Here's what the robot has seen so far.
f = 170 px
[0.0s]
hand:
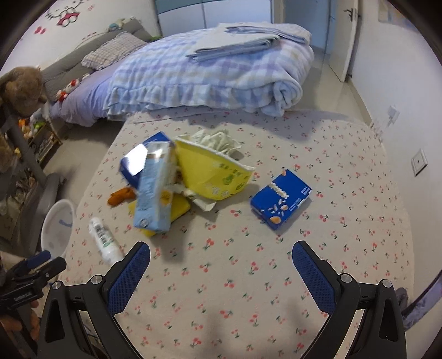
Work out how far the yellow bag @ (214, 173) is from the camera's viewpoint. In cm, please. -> Somewhere near 24.2 centimetres.
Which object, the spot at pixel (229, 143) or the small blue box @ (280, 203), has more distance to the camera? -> The farther one is the spot at pixel (229, 143).
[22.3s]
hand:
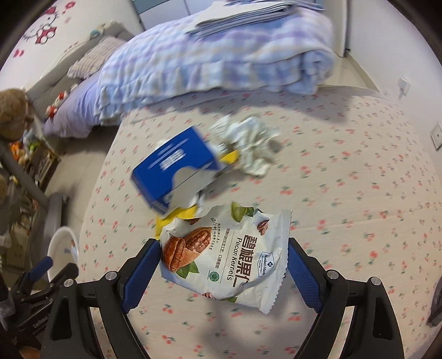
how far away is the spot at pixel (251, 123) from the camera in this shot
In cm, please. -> 21.2 centimetres.
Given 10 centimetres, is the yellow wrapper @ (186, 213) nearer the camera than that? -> no
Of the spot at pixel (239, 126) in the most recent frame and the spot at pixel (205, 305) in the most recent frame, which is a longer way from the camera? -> The spot at pixel (239, 126) in the most recent frame is the more distant one.
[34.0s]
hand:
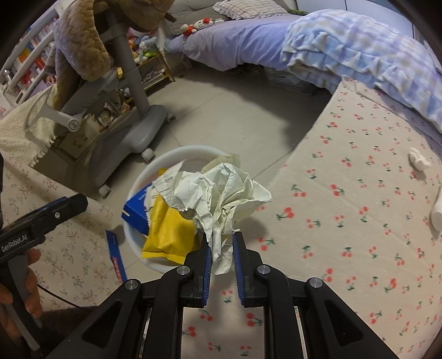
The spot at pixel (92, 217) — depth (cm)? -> 43.6 centimetres or so.
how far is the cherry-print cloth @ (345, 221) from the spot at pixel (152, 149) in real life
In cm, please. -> It's about 85.9 centimetres.
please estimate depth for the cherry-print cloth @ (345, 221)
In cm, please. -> About 13.8 centimetres.
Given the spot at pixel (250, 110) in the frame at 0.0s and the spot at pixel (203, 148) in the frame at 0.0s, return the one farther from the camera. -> It would be the spot at pixel (250, 110) in the frame at 0.0s.
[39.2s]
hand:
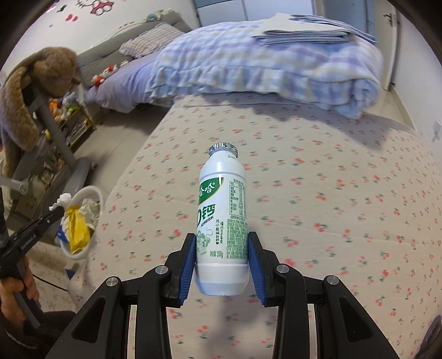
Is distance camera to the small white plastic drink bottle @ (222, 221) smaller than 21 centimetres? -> yes
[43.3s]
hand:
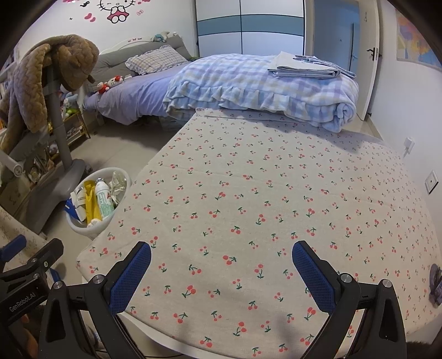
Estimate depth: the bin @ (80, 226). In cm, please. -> The depth is 26.8 centimetres.
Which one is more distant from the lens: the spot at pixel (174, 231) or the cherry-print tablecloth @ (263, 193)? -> The cherry-print tablecloth @ (263, 193) lies farther out.
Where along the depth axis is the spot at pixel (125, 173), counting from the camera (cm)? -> The spot at pixel (125, 173) sits about 34.6 centimetres away.
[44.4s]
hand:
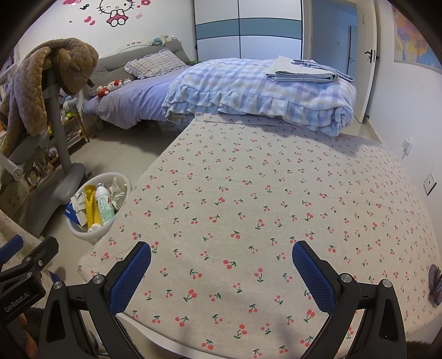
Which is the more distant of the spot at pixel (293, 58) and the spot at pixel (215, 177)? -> The spot at pixel (293, 58) is farther.
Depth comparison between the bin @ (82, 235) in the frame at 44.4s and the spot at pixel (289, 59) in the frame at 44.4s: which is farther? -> The spot at pixel (289, 59) in the frame at 44.4s is the more distant one.
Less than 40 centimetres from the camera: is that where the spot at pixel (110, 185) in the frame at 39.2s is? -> no
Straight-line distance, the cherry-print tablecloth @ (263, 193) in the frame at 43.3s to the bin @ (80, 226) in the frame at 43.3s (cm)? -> That's roughly 38.0 centimetres.
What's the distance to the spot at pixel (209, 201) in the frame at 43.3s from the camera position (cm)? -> Close to 27.2 centimetres.
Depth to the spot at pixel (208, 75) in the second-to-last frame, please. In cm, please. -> Its depth is about 48.7 centimetres.
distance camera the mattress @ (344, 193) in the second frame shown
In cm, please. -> The depth is 18.8 centimetres.
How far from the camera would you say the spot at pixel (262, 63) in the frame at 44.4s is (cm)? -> Around 46.7 centimetres.
